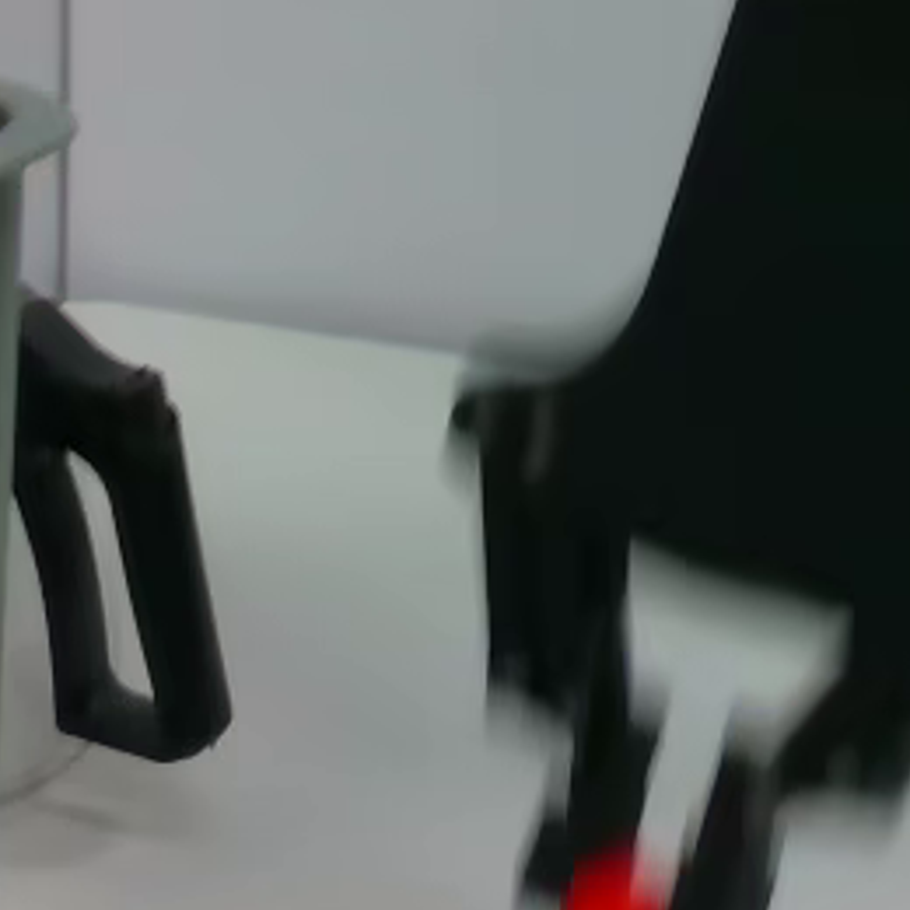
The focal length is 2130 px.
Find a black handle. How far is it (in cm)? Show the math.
Location: (96, 407)
Opposite edges: (72, 323), (152, 757)
Apparent size = √((152 - 72)² + (757 - 323)²) = 441 px
Physical size ≈ 10.1 cm
Distance = focal length · physical size / apparent size = 2130 · 10.1 / 441 = 48.8 cm
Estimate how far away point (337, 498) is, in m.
0.715
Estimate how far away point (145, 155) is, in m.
0.889
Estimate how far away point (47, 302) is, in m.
0.484
